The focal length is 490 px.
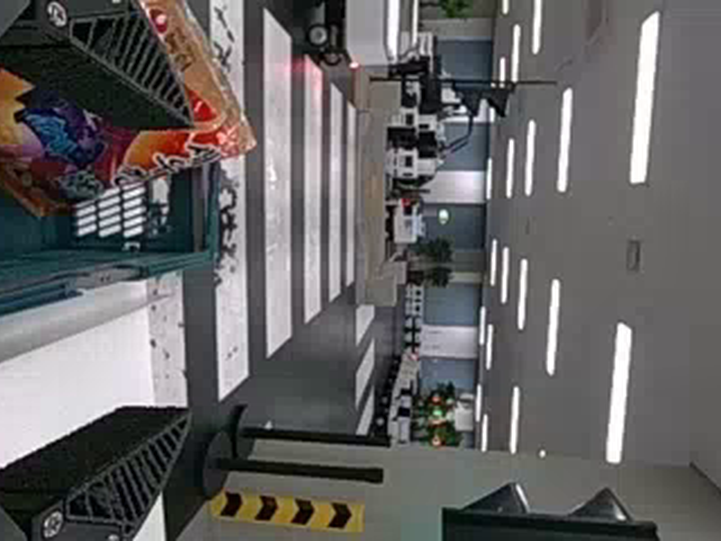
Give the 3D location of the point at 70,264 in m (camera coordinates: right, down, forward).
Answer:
(-0.207, -0.004, 0.354)

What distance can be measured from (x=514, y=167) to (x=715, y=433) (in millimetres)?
7821

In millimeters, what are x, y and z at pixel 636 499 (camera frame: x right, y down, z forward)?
(1449, 1203, 2511)

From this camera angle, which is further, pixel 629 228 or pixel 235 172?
pixel 629 228

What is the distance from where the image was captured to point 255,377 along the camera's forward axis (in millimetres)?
3106

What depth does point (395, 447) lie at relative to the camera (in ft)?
10.247

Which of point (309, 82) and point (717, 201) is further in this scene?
point (309, 82)

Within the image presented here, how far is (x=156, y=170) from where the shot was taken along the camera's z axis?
1.324ft

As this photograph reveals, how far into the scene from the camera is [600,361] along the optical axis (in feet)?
14.731

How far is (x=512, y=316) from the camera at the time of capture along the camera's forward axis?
9279 mm

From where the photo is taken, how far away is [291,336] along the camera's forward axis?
3882mm

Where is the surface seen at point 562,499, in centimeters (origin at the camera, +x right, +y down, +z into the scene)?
(106.2, 120.7, 253.5)

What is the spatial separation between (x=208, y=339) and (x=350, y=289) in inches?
155.98

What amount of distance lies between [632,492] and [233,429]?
221.1cm

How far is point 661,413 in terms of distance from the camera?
3264 millimetres

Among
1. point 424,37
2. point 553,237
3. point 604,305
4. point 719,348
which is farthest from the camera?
point 424,37

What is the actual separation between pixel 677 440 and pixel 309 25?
4046mm

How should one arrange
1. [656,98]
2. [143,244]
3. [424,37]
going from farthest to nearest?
[424,37]
[656,98]
[143,244]

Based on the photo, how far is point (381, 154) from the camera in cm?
762.2

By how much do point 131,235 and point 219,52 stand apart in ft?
7.340

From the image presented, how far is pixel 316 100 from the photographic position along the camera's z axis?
14.180ft

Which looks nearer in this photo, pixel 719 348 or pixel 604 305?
pixel 719 348

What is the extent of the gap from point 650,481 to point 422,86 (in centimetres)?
814.2
